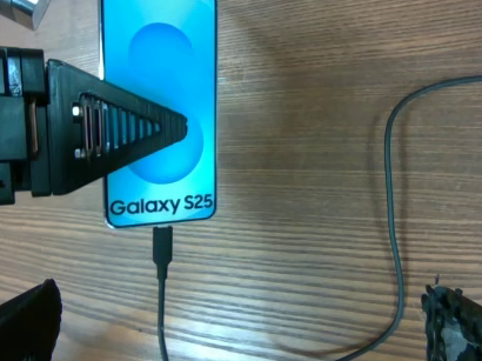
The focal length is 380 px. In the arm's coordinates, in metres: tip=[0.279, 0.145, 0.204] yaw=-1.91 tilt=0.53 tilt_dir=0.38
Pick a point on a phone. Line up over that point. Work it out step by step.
Phone: pixel (158, 12)
Going straight down, the gripper lands at: (346, 199)
Offset right in the picture ~ -0.092 m
Offset up in the picture ~ 0.116 m
Picture right, in the arm's axes = (cos(yaw), sin(yaw)) = (cos(-1.91), sin(-1.91)) = (-0.333, -0.943)
Picture up, in the arm's axes = (-sin(yaw), cos(yaw)) = (0.943, -0.333)
Move = offset right * picture right + offset up * picture up = -0.092 * (-0.333, -0.943) + 0.116 * (0.943, -0.333) = (0.140, 0.048) m
New position = tip + move = (0.279, 0.145) + (0.140, 0.048) = (0.419, 0.193) m
Length of the move = sqrt(0.140**2 + 0.048**2) = 0.148 m
Lined up already (within 0.02 m)? 0.148 >= 0.02, so no
